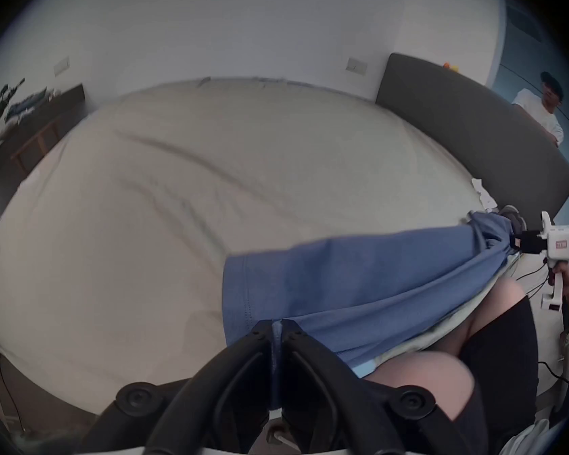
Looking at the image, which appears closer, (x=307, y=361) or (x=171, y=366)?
(x=307, y=361)

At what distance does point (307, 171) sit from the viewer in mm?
311

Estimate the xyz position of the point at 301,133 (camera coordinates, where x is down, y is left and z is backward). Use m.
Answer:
(-0.222, -0.040, -0.421)

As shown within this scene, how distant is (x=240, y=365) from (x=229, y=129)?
441 millimetres

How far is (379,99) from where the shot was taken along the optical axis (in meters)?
1.19

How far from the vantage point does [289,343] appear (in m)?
0.08

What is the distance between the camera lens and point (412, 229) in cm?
26.6

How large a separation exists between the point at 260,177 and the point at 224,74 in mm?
1192

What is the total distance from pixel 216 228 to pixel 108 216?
0.17m

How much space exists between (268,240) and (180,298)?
10.9cm

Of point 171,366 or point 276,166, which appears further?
point 276,166

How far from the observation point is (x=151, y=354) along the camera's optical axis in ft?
0.37

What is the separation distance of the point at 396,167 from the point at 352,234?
29.5 cm

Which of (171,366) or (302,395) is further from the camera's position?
(171,366)

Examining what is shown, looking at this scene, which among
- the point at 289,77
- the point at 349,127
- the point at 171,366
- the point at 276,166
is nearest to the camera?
the point at 171,366

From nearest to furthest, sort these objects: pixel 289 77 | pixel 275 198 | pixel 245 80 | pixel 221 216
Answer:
pixel 221 216 < pixel 275 198 < pixel 245 80 < pixel 289 77

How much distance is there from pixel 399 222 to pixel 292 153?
223mm

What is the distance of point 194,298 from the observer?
0.15m

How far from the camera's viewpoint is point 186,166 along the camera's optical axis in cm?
27.8

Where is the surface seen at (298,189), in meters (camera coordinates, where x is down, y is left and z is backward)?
(-0.056, -0.021, -0.275)

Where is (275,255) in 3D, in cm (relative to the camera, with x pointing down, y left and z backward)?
(2.8, 0.9, -18.8)

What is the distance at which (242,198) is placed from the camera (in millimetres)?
244

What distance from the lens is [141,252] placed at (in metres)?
0.17
